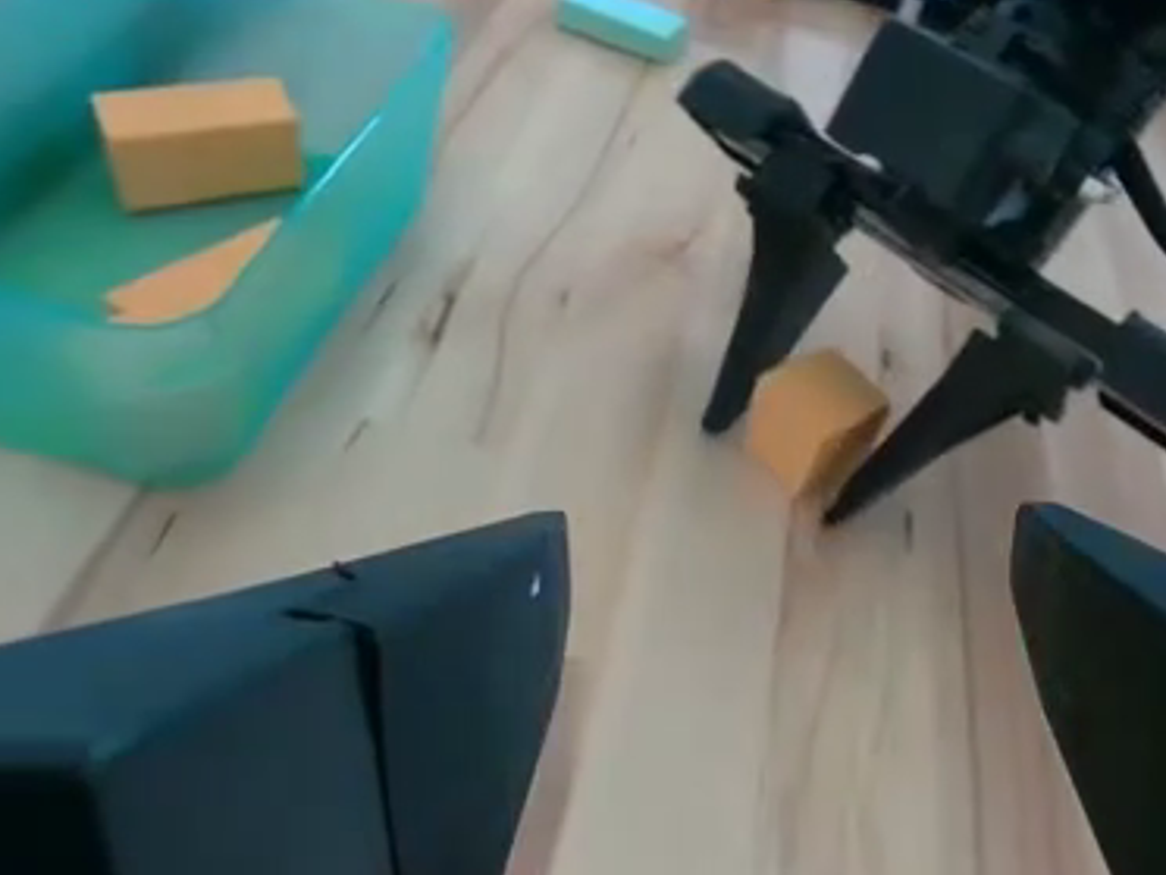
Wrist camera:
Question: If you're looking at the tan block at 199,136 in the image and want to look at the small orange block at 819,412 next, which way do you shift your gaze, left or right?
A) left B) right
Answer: B

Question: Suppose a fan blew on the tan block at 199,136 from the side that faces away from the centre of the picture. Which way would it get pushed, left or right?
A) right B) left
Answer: A

